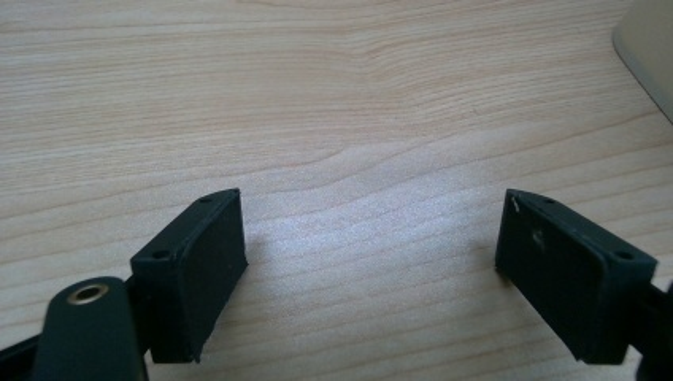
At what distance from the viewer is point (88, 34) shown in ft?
0.501

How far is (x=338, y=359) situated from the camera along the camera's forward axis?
9.1 cm

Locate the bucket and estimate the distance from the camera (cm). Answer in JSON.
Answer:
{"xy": [646, 48], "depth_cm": 13.8}

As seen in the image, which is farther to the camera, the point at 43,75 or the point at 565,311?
the point at 43,75

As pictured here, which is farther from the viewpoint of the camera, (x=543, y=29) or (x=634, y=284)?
(x=543, y=29)

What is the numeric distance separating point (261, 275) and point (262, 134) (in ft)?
0.172

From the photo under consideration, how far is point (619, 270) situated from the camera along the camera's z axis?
0.060m

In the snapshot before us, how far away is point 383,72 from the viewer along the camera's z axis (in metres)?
0.142

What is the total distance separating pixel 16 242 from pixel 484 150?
0.157 m

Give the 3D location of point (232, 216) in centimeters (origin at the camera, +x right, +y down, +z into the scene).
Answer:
(-2.5, 0.6, 8.1)

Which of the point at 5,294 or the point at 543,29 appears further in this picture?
the point at 543,29

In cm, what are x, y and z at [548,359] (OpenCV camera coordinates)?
(5.6, 4.5, 9.1)

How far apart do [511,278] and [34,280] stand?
0.447 feet

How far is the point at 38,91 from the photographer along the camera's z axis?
13.6cm

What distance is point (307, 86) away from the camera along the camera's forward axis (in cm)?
13.8

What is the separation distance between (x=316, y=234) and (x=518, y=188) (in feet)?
0.229

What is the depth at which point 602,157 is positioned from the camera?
0.122m

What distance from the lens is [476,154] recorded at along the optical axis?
0.123m
